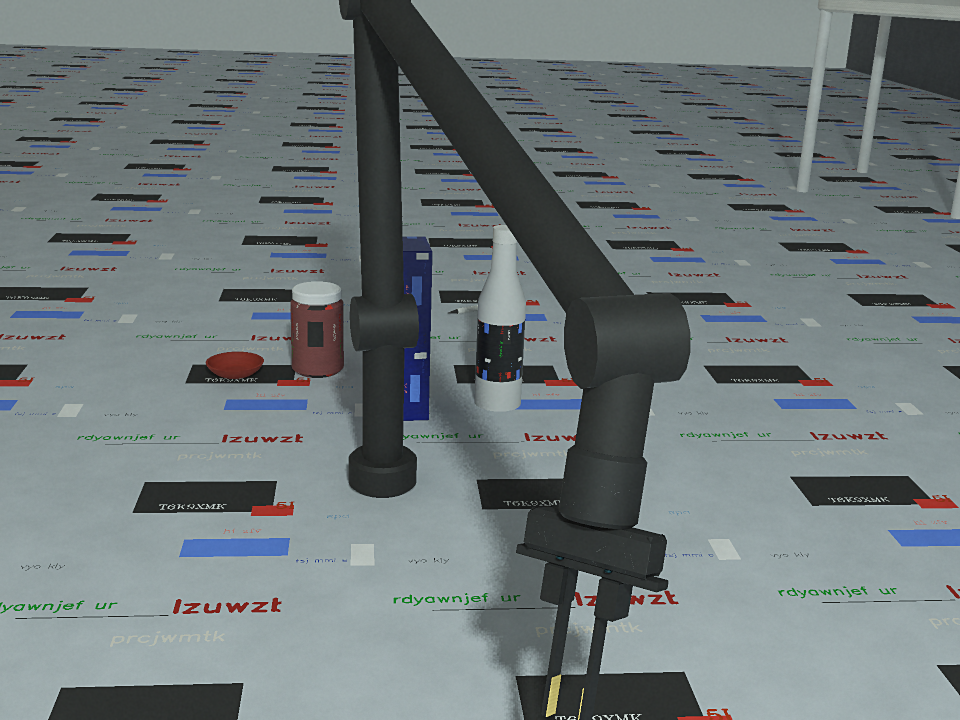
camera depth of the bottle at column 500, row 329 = 1.40 meters
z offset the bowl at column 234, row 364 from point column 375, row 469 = 0.35 meters
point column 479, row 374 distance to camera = 1.44 meters
